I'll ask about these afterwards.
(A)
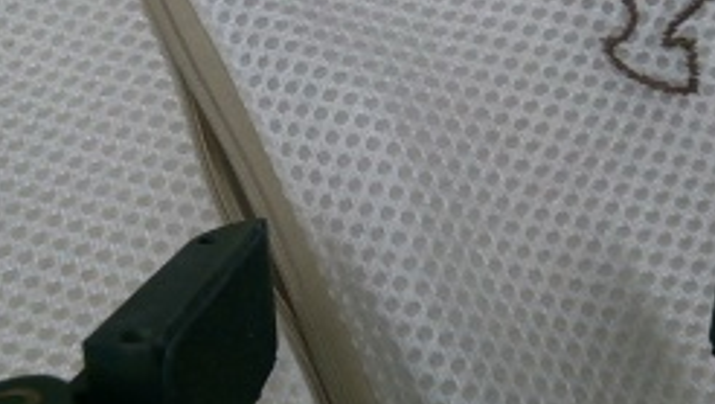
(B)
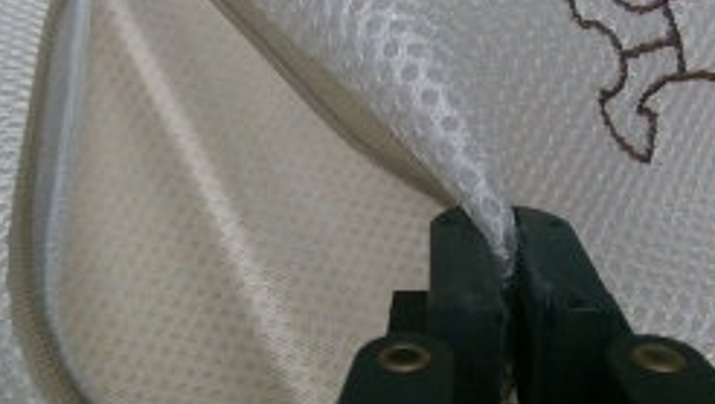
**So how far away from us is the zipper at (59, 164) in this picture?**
7.2 inches.

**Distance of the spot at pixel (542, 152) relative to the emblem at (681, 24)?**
2.6 inches.

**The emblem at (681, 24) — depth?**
7.5 inches.

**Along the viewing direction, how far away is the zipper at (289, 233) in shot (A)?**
6.1 inches.

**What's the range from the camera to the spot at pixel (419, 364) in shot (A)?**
5.8 inches.

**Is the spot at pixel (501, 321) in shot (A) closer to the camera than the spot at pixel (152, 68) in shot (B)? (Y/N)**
Y.

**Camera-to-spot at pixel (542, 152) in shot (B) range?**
7.0 inches.

